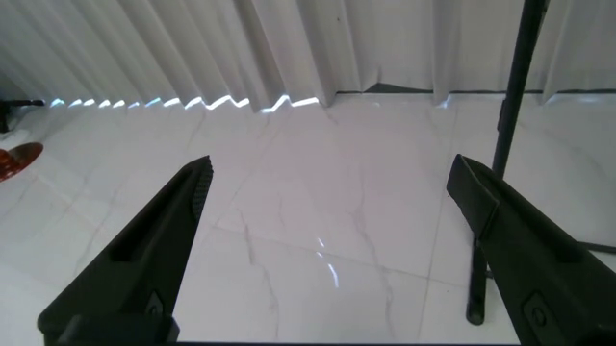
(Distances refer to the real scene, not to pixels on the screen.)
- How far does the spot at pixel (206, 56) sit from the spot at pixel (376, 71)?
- Best guess: 0.88 meters.
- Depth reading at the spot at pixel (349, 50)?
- About 1.42 meters.
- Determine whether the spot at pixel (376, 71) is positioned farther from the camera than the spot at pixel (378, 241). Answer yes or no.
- yes
